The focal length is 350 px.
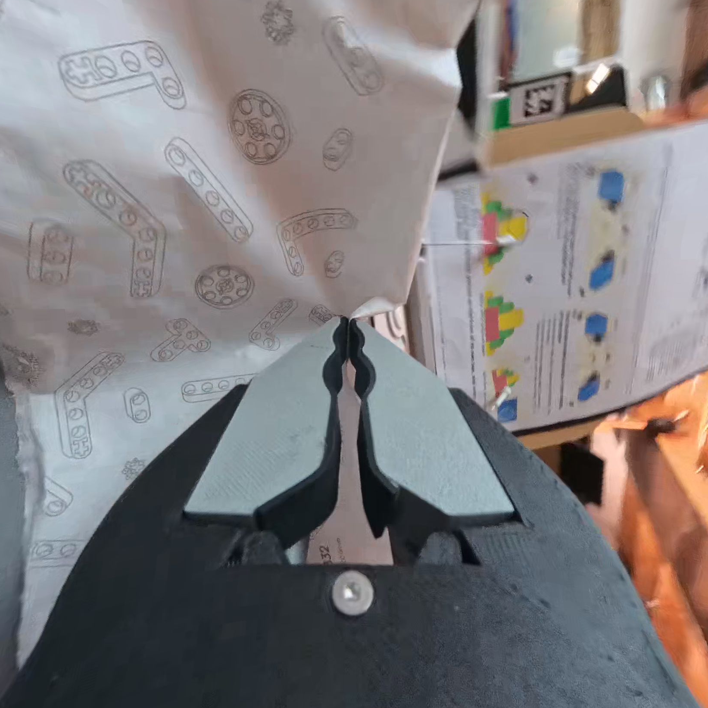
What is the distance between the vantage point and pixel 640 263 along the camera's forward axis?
13.84 inches

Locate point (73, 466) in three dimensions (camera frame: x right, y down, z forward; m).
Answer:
(-0.113, 0.045, 0.138)

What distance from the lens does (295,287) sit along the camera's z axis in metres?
0.136

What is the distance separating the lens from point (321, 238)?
0.130m

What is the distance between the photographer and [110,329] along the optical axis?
13.1cm

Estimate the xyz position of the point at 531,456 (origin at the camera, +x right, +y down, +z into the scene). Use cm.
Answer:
(3.9, 2.2, 7.6)

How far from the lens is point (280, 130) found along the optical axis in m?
0.113

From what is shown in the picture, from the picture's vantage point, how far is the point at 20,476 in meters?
0.133

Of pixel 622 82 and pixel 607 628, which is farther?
pixel 622 82

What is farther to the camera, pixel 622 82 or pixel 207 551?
pixel 622 82

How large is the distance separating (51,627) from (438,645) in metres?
0.054

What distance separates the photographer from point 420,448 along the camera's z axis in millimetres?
78

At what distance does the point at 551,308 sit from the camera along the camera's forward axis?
13.91 inches

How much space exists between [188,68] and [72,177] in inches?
1.86

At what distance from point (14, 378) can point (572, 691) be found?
0.187 meters

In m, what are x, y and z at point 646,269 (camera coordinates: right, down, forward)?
(0.295, -0.086, 0.357)

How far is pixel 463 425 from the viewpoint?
84 mm

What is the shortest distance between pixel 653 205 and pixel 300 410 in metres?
0.410

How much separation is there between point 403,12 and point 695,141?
1.216ft

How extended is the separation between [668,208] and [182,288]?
433 millimetres
